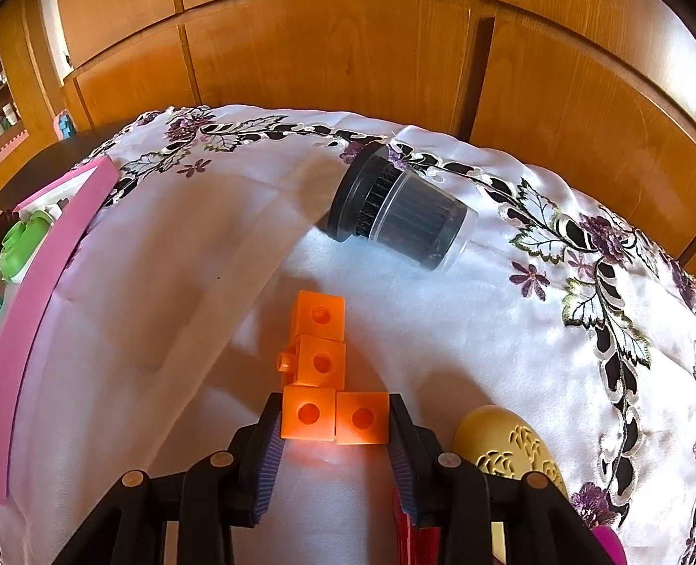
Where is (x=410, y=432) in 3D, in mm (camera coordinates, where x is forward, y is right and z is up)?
(88, 21, -48)

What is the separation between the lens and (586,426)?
0.111m

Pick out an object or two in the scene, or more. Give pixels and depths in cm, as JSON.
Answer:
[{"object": "black canister", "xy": [401, 219], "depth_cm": 14.0}, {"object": "white cloth", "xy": [168, 323], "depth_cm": 13.6}, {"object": "orange blocks", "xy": [326, 372], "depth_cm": 11.3}]

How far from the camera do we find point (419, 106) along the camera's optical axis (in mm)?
308

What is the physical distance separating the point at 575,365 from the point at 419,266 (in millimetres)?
109

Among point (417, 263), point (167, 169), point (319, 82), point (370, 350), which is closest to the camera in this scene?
point (370, 350)

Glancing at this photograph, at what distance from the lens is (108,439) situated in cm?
9.6

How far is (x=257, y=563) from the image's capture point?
0.246 feet

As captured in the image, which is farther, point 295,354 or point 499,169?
point 499,169

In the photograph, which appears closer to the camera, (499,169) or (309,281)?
(309,281)

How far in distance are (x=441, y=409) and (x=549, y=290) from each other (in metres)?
0.109

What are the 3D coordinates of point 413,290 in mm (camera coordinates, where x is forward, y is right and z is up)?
(156, 34, -4)

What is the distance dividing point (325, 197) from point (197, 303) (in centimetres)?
10.5

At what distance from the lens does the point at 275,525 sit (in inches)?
3.39

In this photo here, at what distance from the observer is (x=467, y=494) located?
0.190ft

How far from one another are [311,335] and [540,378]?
118 mm

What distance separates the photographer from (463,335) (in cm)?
14.2

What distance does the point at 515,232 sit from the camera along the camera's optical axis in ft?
0.620
